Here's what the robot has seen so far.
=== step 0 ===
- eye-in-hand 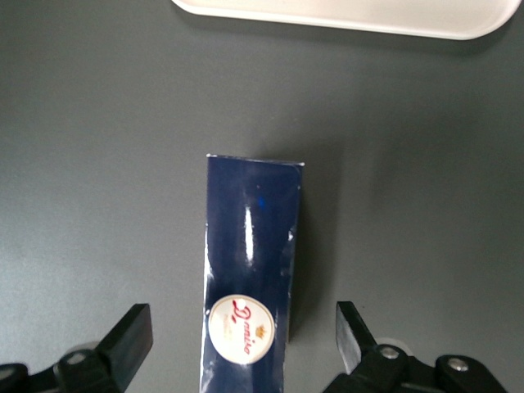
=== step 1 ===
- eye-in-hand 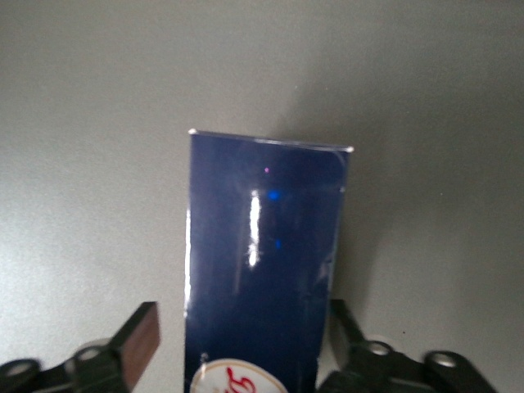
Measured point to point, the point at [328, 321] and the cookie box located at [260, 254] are 5 cm apart.
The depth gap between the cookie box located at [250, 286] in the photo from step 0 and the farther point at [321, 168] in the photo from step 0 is 10 cm.
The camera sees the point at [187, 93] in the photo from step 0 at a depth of 23 cm.
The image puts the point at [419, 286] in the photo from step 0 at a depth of 23 cm.
